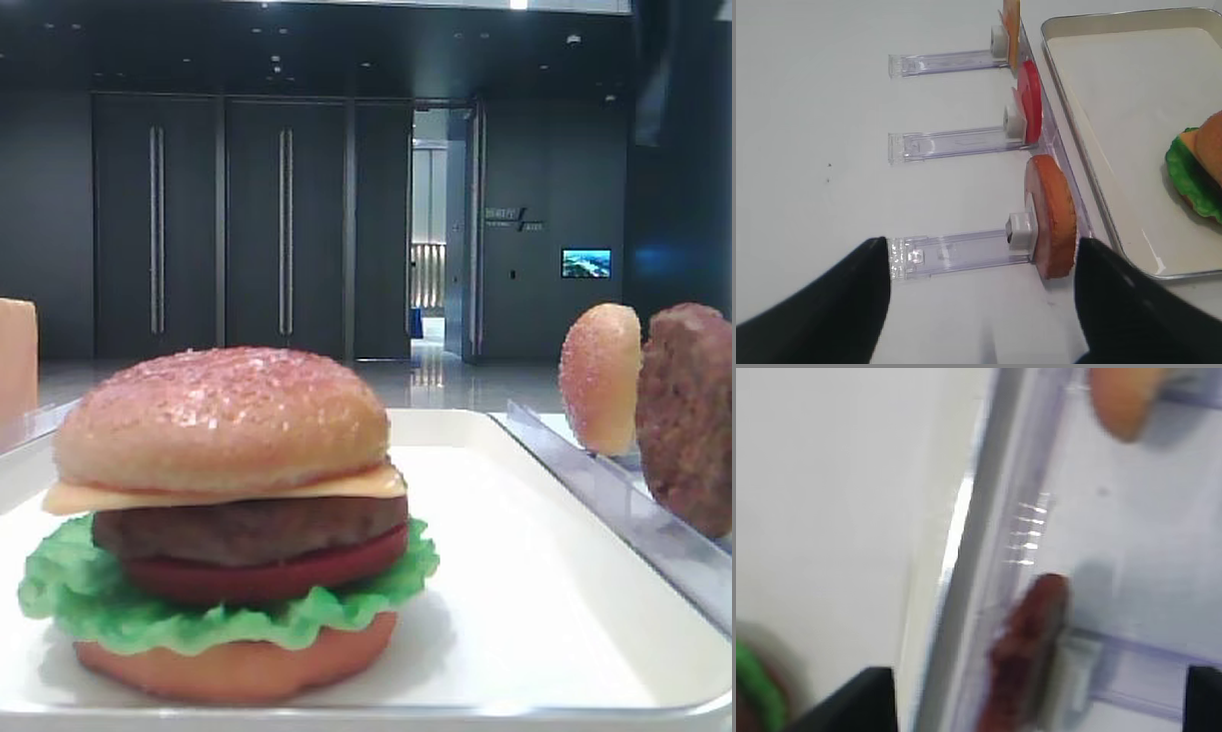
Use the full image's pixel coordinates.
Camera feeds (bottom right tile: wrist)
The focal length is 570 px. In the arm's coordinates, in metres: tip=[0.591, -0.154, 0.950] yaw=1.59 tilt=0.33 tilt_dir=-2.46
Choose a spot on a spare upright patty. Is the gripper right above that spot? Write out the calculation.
Spare upright patty: at (1020, 688)
Spot straight below the gripper: (1105, 599)
Gap right in the picture ≈ -0.020 m
Gap up in the picture ≈ -0.020 m
Picture right, in the arm's axes = (cos(yaw), sin(yaw)) = (cos(1.59), sin(1.59)) = (-0.019, 1.000)
Picture up, in the arm's axes = (-sin(yaw), cos(yaw)) = (-1.000, -0.019)
Move = gap right × picture right + gap up × picture up = -0.020 × (-0.019, 1.000) + (-0.020) × (-1.000, -0.019) = (0.020, -0.020) m
Goal = tip + move = (0.591, -0.154) + (0.020, -0.020) = (0.611, -0.174) m
Distance to move = √(0.020² + (-0.020)²) = 0.028 m
Lined up (within 0.02 m)? 0.028 ≥ 0.02, so no
